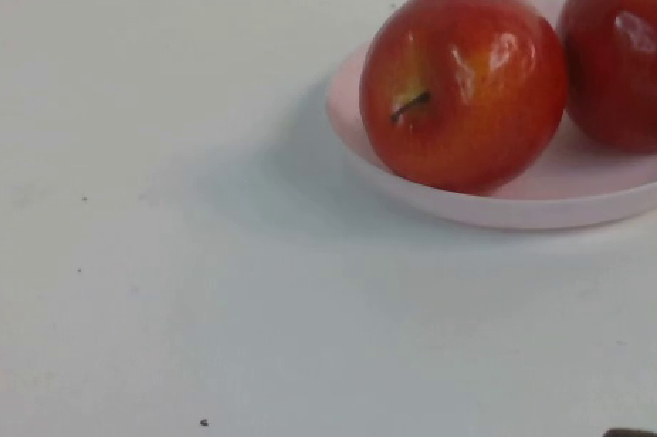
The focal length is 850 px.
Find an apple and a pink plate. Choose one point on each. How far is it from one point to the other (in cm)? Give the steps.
Apple: at (463, 77), depth ≈ 30.5 cm
Pink plate: at (583, 183), depth ≈ 35.7 cm
Difference in the image plane ≈ 6.5 cm
Depth difference = 35.7 - 30.5 = 5.2 cm
Distance = √(difference in the image plane² + depth difference²) = √(6.5² + 5.2²) = 8.3 cm
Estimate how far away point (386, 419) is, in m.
0.281
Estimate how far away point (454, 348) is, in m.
0.302
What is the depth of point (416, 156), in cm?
32.2
